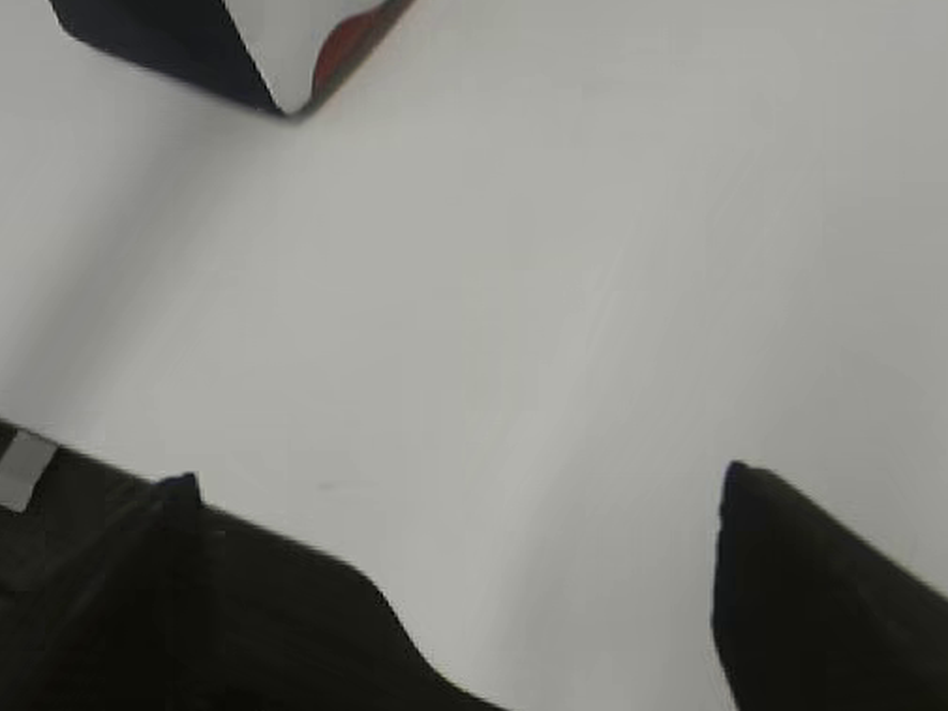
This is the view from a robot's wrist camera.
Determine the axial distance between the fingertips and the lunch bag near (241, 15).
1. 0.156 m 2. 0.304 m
2. 0.304 m
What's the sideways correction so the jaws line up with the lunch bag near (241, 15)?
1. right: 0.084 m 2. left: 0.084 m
2. left: 0.084 m
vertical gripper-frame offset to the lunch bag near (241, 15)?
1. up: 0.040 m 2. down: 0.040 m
1. up: 0.040 m
